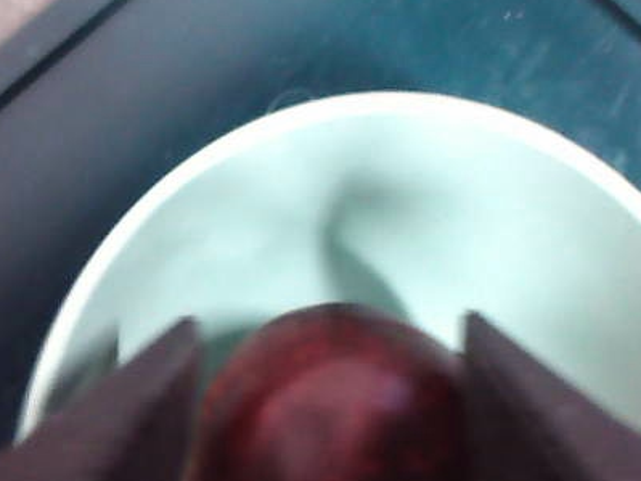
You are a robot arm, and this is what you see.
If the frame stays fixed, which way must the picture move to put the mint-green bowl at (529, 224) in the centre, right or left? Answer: left
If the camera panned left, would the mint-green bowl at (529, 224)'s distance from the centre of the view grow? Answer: yes
